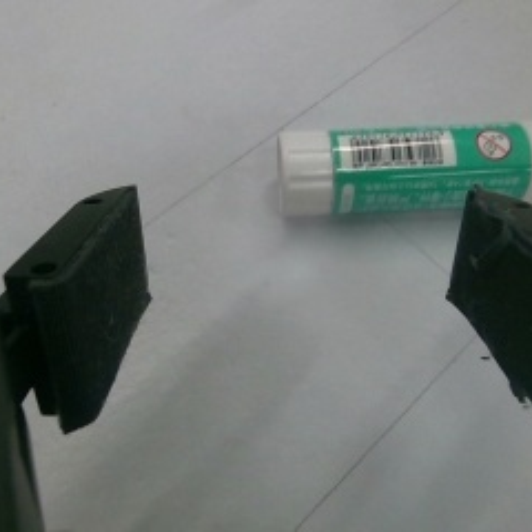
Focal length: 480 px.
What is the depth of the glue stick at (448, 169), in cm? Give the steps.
True size ~ 2.3 cm
Edges: (447, 127), (450, 206)
Size in pixels = sqrt((450 - 447)**2 + (206 - 127)**2) = 79 px
Depth = focal length * true size / size in pixels = 480 * 2.3 / 79 = 14.0 cm
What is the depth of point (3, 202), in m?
0.155
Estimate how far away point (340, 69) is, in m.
0.180
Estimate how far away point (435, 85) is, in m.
0.177
